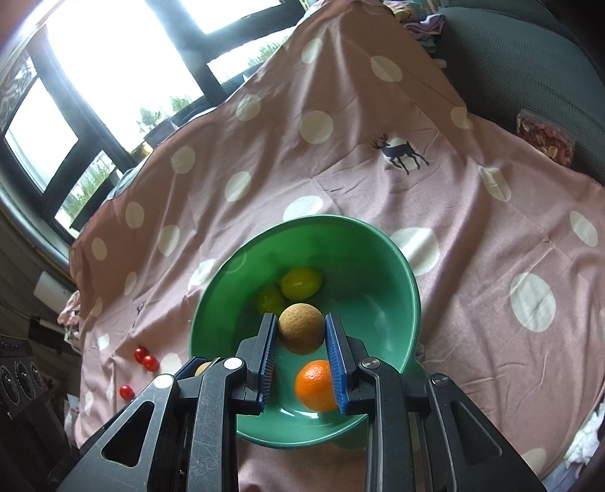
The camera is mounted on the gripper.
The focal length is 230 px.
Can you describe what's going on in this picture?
A gripper holds a round brown object over a green bowl with fruit-like items in it, on a pinkish cloth with pale dots near a window.
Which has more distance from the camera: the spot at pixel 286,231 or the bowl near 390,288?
spot at pixel 286,231
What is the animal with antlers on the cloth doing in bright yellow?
The antlered animal on the cloth is dark, not bright yellow.
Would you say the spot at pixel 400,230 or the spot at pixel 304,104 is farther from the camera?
spot at pixel 304,104
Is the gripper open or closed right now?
Partly closed, around a round brown object
